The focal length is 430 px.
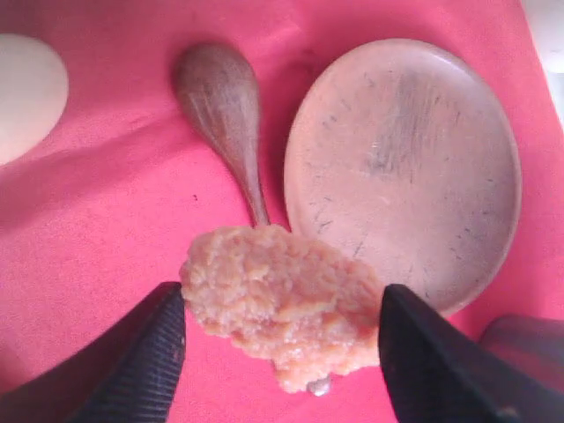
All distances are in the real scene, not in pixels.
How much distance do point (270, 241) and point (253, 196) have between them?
0.092 metres

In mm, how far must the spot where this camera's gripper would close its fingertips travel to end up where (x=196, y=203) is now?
97

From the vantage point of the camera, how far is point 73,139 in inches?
7.37

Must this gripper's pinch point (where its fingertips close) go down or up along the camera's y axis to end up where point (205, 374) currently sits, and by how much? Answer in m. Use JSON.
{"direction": "down", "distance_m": 0.051}

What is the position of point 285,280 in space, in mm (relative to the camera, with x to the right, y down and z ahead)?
(2, 22, 113)

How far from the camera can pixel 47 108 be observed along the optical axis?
15.9cm

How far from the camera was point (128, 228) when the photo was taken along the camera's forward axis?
19.3 centimetres

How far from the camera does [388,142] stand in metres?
0.236

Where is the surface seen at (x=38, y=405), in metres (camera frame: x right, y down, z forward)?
(-0.035, 0.031, 0.063)

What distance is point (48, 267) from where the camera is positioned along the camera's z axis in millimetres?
182

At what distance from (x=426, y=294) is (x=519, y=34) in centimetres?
16.5

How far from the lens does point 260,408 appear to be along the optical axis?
0.210 meters

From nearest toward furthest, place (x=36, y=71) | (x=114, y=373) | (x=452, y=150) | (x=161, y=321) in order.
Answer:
(x=114, y=373) < (x=161, y=321) < (x=36, y=71) < (x=452, y=150)

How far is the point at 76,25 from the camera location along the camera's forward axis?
18.9 cm

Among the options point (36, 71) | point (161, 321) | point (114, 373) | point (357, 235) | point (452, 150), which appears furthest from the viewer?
point (452, 150)

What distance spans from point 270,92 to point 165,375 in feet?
0.498

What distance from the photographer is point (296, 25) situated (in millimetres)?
226

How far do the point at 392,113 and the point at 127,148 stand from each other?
0.453ft

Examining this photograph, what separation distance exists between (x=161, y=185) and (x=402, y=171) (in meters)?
0.128

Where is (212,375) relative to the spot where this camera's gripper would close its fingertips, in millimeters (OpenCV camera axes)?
(-31, 53, 83)

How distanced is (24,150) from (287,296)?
117mm

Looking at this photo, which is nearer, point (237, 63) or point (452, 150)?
point (237, 63)

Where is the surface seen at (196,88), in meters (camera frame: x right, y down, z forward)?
(-0.038, -0.048, 0.196)

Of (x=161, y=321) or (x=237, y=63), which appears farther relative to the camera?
(x=237, y=63)

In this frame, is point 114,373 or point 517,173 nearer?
point 114,373

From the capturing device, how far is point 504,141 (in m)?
0.255

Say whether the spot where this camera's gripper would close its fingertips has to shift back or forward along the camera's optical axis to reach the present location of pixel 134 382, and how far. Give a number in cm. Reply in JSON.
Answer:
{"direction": "back", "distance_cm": 3.8}
